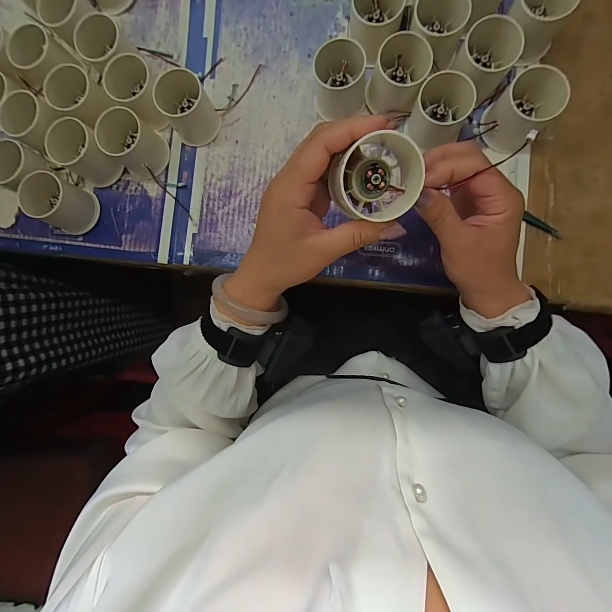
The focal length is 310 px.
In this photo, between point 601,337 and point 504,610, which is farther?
point 601,337

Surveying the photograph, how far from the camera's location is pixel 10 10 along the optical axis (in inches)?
15.56

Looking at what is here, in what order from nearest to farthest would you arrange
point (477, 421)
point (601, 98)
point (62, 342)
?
point (477, 421)
point (601, 98)
point (62, 342)

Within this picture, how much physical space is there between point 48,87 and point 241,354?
1.164 feet

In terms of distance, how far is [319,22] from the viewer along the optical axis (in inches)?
13.64

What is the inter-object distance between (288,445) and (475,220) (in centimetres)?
21.0

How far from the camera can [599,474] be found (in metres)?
0.242

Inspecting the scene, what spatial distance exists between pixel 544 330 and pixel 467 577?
7.79 inches

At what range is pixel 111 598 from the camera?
141mm

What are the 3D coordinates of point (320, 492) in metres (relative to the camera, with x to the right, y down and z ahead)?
(0.009, 0.119, 0.196)

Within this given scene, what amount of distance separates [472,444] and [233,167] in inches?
13.86

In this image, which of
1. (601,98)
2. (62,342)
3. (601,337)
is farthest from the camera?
(601,337)

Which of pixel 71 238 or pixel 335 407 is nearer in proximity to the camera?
pixel 335 407

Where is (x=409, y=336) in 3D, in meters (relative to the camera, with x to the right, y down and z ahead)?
(0.122, 0.036, 0.364)

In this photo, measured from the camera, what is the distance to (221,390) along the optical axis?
288 mm

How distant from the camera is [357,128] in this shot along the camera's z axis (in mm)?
189

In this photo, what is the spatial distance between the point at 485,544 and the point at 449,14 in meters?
0.449

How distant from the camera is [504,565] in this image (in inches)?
6.10

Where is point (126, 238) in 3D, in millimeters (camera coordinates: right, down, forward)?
(-212, -79, 363)

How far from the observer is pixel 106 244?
36.8cm

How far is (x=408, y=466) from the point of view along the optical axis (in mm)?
207

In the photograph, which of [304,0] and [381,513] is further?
[304,0]

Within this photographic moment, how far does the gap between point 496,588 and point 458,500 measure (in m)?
0.045
